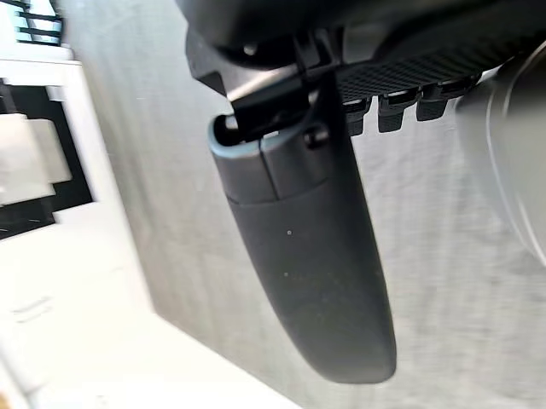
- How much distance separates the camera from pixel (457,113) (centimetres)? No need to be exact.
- 9 cm
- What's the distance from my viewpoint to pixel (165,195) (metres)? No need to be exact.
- 1.08 m
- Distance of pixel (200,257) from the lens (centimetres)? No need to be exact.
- 109 cm
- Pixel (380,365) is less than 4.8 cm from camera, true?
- No
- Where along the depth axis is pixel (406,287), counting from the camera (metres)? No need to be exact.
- 0.69 m
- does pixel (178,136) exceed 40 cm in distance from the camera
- Yes
